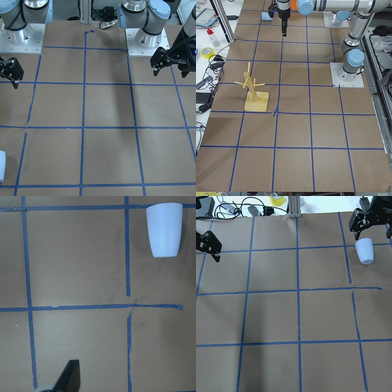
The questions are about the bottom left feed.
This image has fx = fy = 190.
what sideways move puts the gripper in line with the cup at pixel x=165, y=230?
Right 74 mm
Tell me the along-axis distance from the gripper's tips to the cup at pixel x=165, y=230.
258 mm
